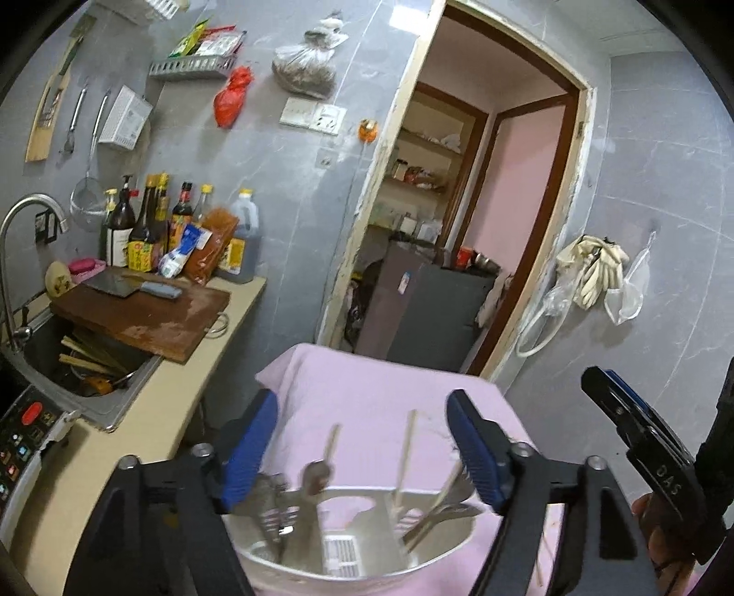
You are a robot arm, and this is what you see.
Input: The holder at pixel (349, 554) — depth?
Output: around 21.6 cm
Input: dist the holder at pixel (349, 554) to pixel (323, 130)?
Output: around 88.1 cm
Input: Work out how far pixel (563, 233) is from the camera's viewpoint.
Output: around 84.8 cm
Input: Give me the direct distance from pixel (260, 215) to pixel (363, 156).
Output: around 33.7 cm
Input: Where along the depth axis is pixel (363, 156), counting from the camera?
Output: around 70.1 cm
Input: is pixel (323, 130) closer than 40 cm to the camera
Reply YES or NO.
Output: NO
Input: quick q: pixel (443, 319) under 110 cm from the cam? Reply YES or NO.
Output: NO
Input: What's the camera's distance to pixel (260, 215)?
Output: around 73.4 cm
